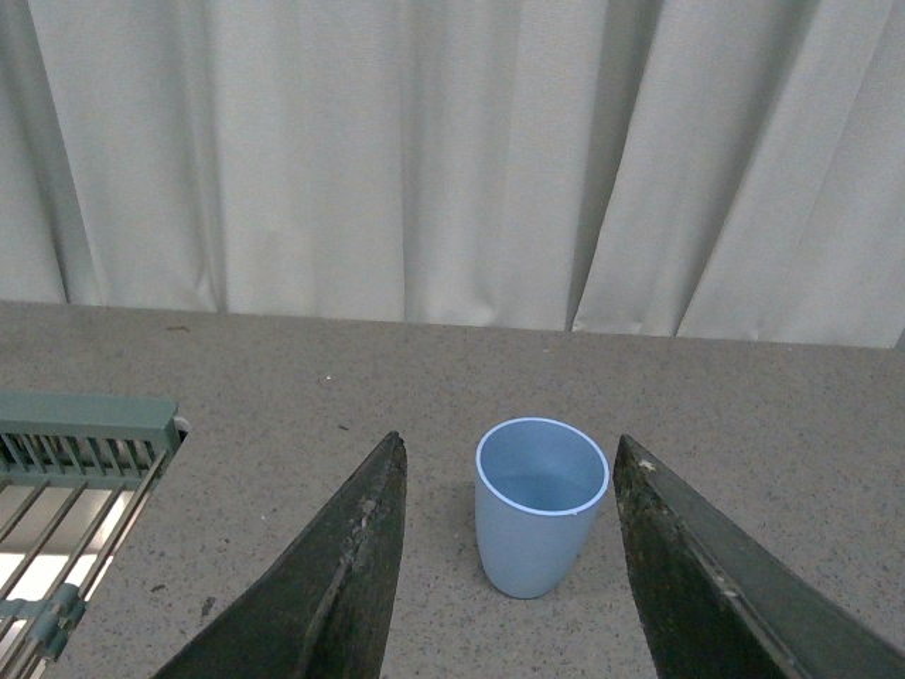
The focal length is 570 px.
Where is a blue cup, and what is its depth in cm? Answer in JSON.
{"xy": [538, 524], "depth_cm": 30.9}
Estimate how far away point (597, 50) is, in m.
0.502
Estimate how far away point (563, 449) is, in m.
0.373
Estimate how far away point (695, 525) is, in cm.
7.5
